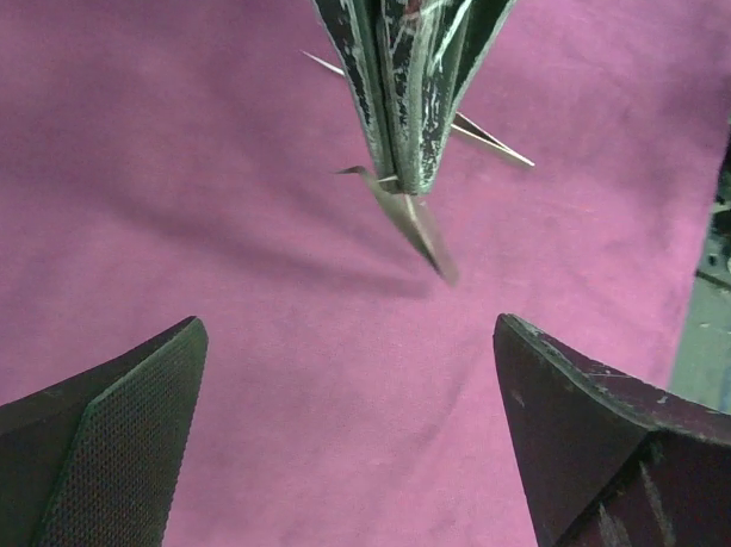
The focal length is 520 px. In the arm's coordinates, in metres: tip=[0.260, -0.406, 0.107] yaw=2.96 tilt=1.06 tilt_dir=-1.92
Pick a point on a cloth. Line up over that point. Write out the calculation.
Cloth: pixel (100, 201)
Spot straight below the gripper: (292, 334)
Gap right in the picture ~ -0.082 m
Gap up in the picture ~ 0.052 m
Picture right, in the arm's axes = (cos(yaw), sin(yaw)) = (cos(2.96), sin(2.96)) = (-0.984, 0.181)
Picture up, in the arm's axes = (-sin(yaw), cos(yaw)) = (-0.181, -0.984)
Move = gap right * picture right + gap up * picture up = -0.082 * (-0.984, 0.181) + 0.052 * (-0.181, -0.984) = (0.071, -0.066) m
Target = tip + move = (0.260, -0.406) + (0.071, -0.066) = (0.331, -0.472) m
Length of the move = sqrt(0.071**2 + (-0.066)**2) = 0.097 m
Lined up already (within 0.02 m)? 0.097 >= 0.02, so no
